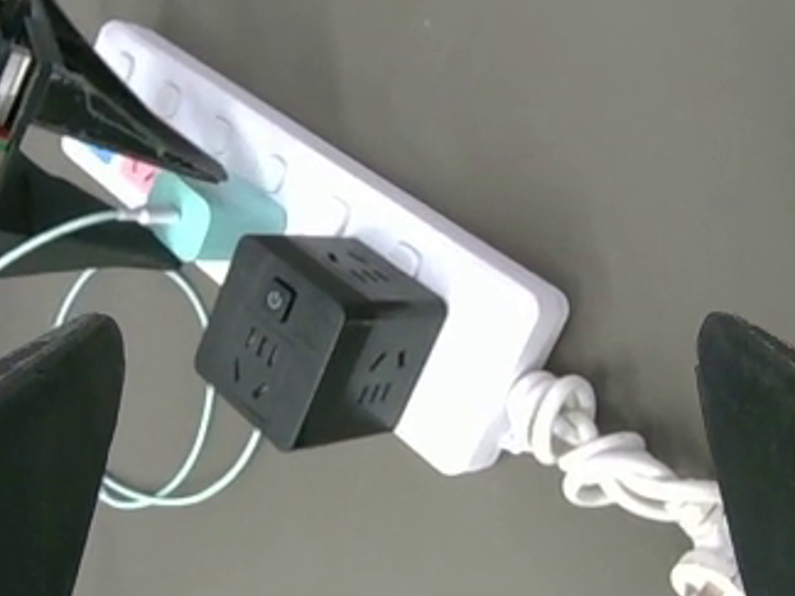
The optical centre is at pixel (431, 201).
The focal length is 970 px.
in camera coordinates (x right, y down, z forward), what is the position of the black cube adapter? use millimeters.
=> [-38, 45, 327]
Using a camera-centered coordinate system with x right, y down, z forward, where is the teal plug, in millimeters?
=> [-87, 6, 391]
